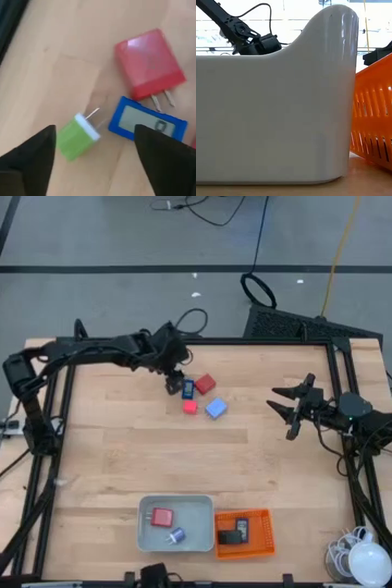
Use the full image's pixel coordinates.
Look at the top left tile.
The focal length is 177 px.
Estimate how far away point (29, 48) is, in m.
0.198
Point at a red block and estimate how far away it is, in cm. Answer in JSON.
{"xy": [148, 62], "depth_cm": 15.0}
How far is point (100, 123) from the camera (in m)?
0.173
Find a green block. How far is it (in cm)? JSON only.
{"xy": [76, 136], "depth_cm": 14.5}
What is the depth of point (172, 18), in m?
0.182
